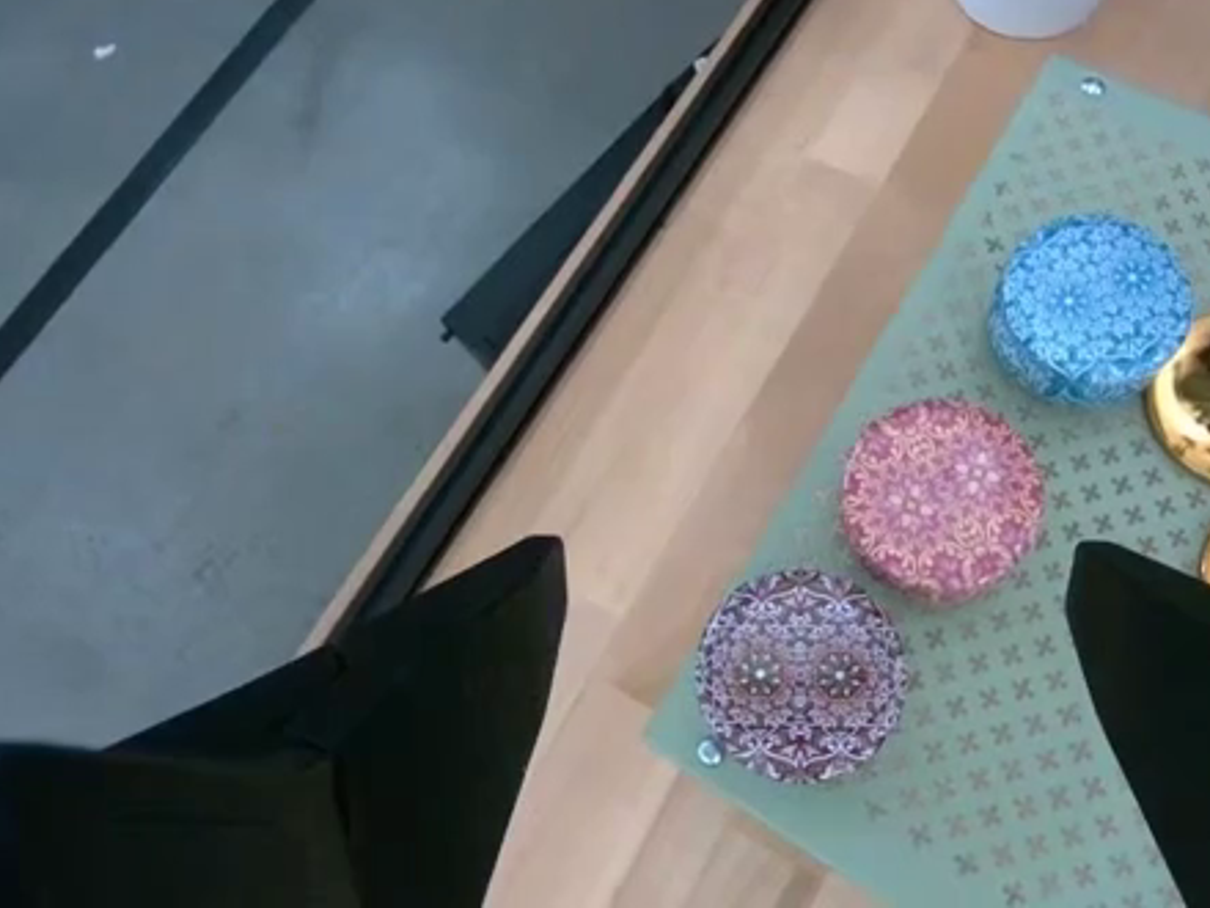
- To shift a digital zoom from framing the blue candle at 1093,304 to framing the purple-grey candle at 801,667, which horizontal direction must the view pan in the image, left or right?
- Left
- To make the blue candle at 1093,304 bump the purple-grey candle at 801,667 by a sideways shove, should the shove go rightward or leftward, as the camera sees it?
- Leftward
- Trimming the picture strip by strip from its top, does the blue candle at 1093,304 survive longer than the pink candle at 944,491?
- No
